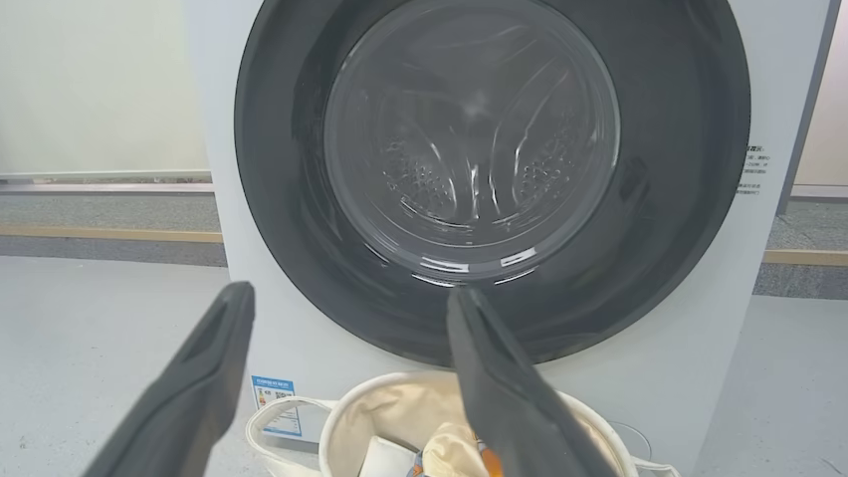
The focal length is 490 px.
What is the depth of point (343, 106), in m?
0.545
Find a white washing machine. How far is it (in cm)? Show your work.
Pixel: (504, 70)
Edges: (215, 184), (781, 184)
Apparent size = 781 - 215 = 566 px
Physical size ≈ 60.5 cm
Depth = focal length × physical size / apparent size = 490 × 60.5 / 566 = 52.4 cm
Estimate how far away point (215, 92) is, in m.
0.551
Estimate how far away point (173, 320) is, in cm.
121.2
